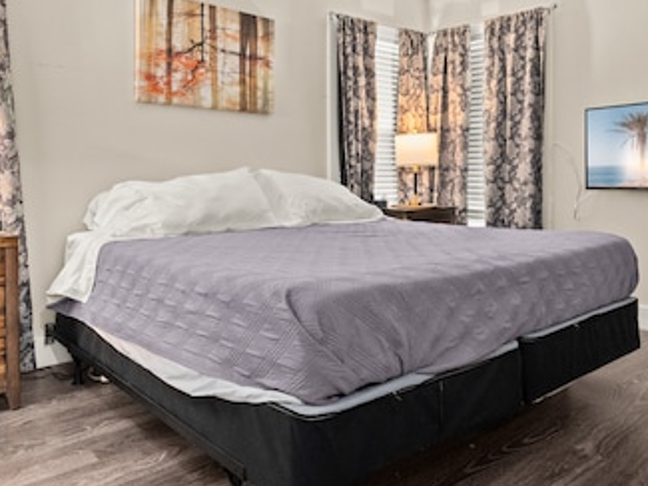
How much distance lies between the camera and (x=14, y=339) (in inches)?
104

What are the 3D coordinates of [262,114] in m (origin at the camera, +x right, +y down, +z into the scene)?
(-0.45, -0.94, 4.12)

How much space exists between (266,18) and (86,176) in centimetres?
169

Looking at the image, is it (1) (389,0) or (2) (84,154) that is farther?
(1) (389,0)

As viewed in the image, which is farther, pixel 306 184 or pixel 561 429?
pixel 306 184

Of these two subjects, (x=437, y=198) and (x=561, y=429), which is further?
(x=437, y=198)

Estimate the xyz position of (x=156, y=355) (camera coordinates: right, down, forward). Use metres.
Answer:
(-0.60, 0.39, 2.14)

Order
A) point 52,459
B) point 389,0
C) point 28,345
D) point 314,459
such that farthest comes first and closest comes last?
point 389,0, point 28,345, point 52,459, point 314,459

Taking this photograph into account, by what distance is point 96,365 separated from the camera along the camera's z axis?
8.92ft

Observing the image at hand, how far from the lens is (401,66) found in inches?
198

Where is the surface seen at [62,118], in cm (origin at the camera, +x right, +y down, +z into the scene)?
(-150, -72, 327)

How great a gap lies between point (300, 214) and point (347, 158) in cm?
121

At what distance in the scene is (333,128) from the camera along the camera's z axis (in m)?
4.58

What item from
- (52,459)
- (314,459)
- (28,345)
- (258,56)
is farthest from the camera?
(258,56)

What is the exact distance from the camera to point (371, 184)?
15.6ft

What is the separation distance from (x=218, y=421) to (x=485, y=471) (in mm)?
986

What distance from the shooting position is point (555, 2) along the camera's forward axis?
434cm

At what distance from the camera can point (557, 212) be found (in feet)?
14.9

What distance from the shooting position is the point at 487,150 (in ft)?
15.5

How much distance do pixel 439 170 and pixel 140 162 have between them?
2.73m

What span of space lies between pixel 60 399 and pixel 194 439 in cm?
122

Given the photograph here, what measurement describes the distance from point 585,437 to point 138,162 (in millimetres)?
2796

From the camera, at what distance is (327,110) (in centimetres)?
453
